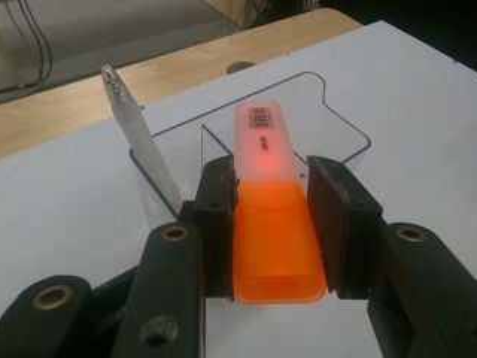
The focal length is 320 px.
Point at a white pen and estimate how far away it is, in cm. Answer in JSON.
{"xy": [140, 146], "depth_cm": 14.8}
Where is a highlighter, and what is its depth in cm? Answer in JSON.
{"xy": [269, 217], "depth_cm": 9.6}
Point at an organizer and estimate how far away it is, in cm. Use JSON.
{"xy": [345, 124], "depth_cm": 20.4}
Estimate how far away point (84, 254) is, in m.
0.225
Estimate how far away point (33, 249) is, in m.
0.224
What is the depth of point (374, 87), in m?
0.387
